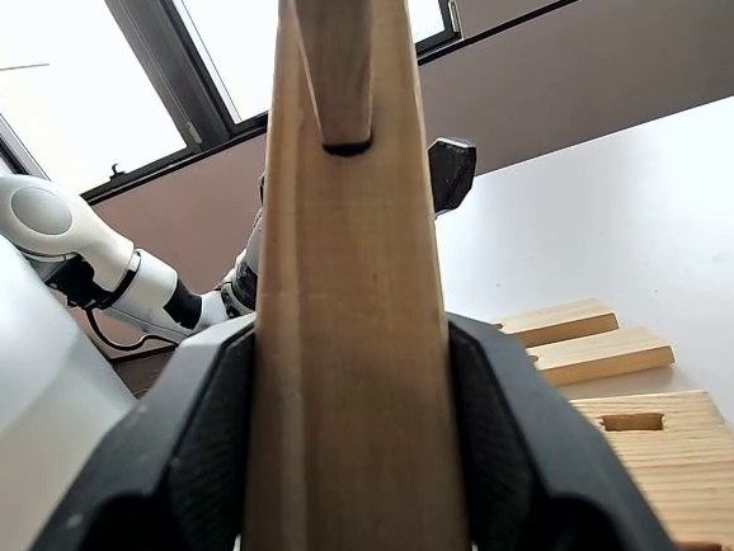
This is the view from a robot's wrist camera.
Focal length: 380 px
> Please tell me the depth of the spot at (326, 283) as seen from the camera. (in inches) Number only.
3.3
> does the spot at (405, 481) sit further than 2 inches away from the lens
Yep.
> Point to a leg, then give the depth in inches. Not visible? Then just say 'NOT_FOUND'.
(348, 354), 3.1 inches
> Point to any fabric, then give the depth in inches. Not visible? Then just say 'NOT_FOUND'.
NOT_FOUND
